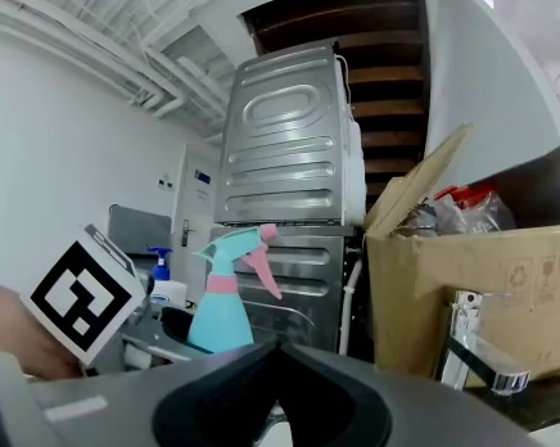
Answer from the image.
Could you estimate how far point (262, 307) is from the camera?
[A] 0.58 m [B] 0.40 m
A
distance camera point (143, 105)
[A] 1.66 m [B] 3.45 m
A
Say whether point (172, 235) is located less than 1.4 m from the camera that shot this.
[A] Yes [B] No
B
So how far away from us is point (375, 248) in this picture?
[A] 0.82 m [B] 0.19 m [C] 1.73 m [D] 0.39 m
D
Please give distance of point (143, 105) from point (236, 227).
[A] 2.05 m [B] 0.96 m [C] 0.45 m [D] 0.21 m
A
